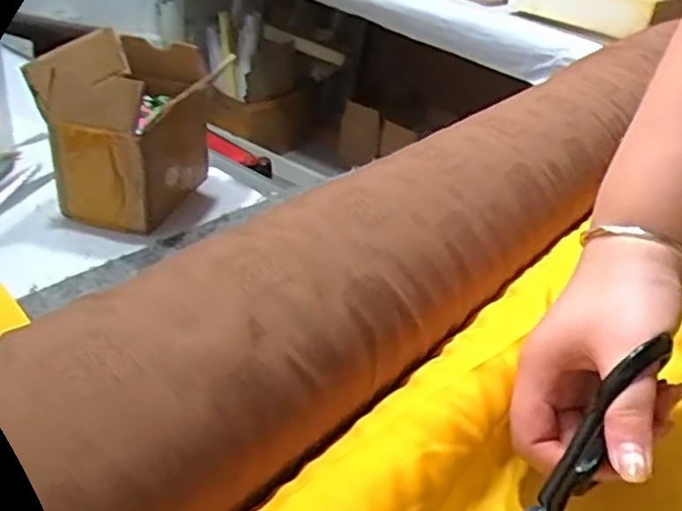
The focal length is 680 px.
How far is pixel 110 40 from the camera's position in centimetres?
60.7

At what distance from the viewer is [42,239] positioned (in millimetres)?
548

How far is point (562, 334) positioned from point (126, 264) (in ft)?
1.08

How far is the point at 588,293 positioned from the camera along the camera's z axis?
358mm

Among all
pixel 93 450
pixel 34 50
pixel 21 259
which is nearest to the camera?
pixel 93 450

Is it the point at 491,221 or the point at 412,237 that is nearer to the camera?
the point at 412,237

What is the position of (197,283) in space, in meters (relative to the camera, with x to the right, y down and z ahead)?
(-0.068, 0.013, 0.325)

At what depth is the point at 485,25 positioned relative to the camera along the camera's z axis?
1457mm

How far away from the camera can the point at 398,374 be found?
1.238ft

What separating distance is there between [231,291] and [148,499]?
10.1 centimetres

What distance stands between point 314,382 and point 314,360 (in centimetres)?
1.0

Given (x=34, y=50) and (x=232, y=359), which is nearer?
(x=232, y=359)

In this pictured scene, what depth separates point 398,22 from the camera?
1.58m

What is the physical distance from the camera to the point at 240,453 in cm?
29.0

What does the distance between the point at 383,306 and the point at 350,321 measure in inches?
0.95

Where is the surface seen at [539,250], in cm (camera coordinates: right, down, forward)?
(14.6, -0.4, 50.2)

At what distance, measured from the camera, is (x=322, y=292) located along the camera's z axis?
34.4 centimetres

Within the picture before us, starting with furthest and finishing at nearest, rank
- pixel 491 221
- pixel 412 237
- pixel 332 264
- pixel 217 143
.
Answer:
1. pixel 217 143
2. pixel 491 221
3. pixel 412 237
4. pixel 332 264

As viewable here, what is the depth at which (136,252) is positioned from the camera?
53.7 centimetres

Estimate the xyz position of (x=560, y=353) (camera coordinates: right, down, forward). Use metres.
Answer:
(0.112, 0.050, 0.348)

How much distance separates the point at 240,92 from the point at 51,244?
166.2 cm

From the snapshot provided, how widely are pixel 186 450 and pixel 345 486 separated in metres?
0.08

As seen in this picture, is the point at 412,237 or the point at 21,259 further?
the point at 21,259
